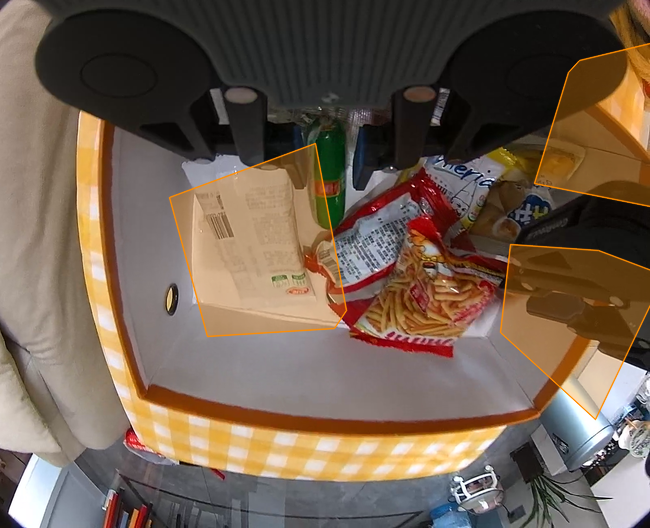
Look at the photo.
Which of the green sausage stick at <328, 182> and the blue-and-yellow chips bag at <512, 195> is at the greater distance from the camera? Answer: blue-and-yellow chips bag
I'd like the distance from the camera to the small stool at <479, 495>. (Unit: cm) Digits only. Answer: 111
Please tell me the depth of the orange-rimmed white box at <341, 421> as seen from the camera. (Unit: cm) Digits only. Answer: 17
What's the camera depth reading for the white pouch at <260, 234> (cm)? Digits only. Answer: 19
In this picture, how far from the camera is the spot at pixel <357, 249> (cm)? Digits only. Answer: 20
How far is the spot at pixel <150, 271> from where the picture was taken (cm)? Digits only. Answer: 16
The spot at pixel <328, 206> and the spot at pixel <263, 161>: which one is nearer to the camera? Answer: spot at pixel <263, 161>
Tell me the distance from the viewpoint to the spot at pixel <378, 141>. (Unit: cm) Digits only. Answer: 9
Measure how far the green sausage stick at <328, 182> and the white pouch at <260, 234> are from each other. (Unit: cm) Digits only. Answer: 6
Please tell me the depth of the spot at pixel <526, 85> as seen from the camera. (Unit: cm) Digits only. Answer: 5
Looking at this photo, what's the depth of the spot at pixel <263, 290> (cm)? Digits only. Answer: 23
